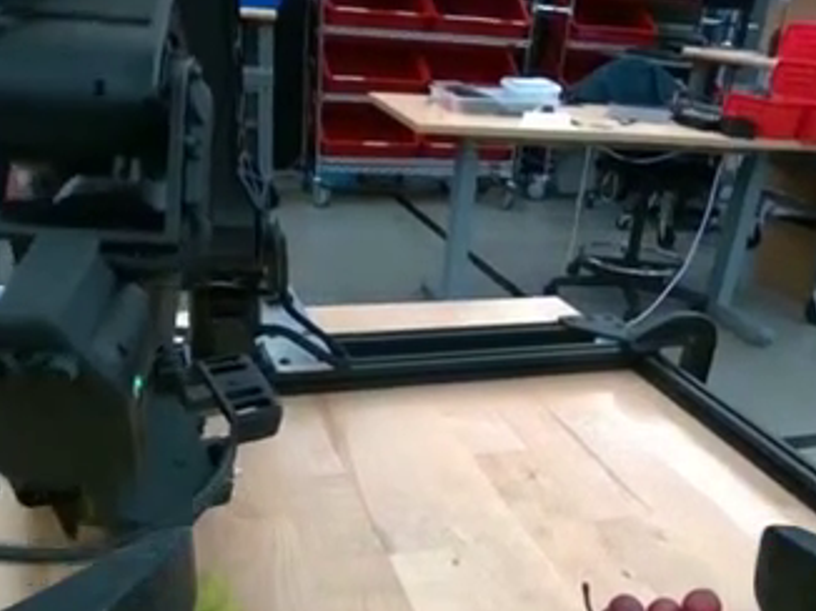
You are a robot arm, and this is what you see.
Query: Test item: indicate whether the dark red fruit located at (702, 602) is located left or right of the gripper.
Result: right
Query: Along the viewing direction, how far away is the dark red fruit located at (702, 602)? In cm, please.
Result: 38.9
